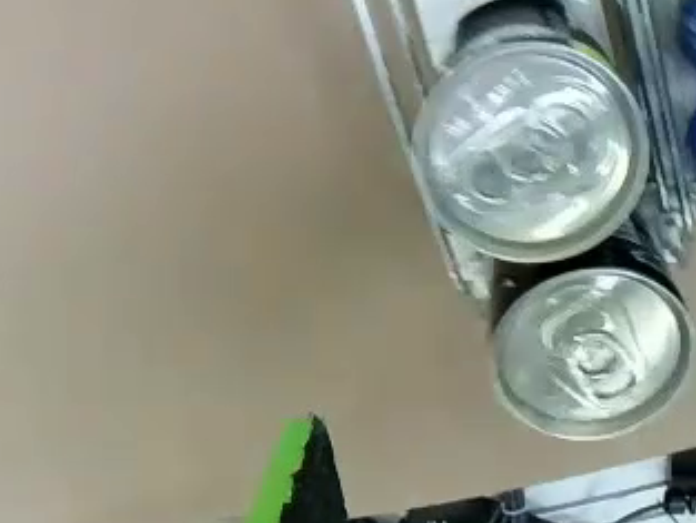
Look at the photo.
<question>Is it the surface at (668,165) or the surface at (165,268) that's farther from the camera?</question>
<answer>the surface at (165,268)</answer>
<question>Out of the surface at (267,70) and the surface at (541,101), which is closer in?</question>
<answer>the surface at (541,101)</answer>
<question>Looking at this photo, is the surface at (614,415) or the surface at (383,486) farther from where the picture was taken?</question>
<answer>the surface at (383,486)</answer>
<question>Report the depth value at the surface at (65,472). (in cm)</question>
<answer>around 42.0 centimetres</answer>
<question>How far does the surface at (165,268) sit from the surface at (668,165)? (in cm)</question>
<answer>around 21.4 centimetres</answer>
